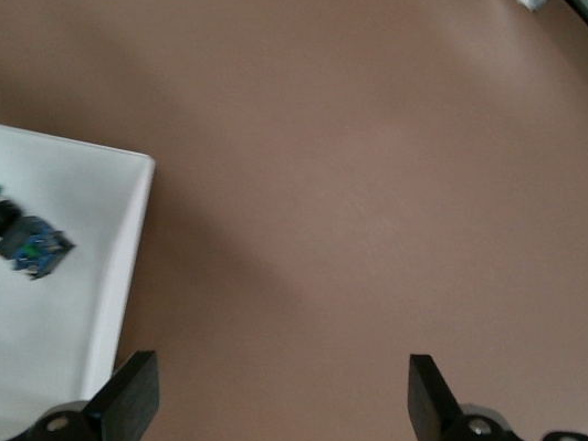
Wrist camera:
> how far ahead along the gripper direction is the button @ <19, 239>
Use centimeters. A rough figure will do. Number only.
20
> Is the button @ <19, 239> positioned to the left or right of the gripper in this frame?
left
